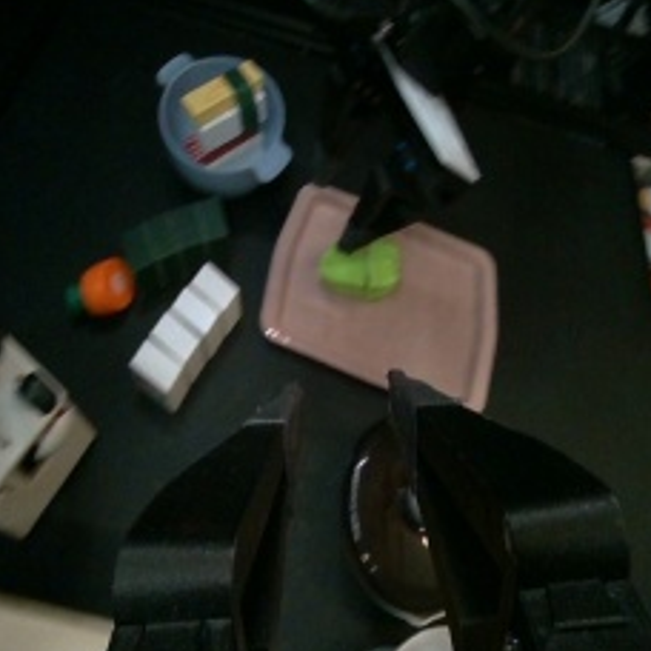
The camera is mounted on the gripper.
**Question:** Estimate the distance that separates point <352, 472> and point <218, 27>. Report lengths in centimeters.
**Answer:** 43.8

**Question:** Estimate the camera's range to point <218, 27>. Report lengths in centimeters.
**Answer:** 54.4

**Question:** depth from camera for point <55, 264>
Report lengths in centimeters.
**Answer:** 41.2

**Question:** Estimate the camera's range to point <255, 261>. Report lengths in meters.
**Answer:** 0.437

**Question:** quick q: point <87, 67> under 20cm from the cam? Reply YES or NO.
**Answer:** NO

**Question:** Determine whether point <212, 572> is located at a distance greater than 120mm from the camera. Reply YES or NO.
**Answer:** NO

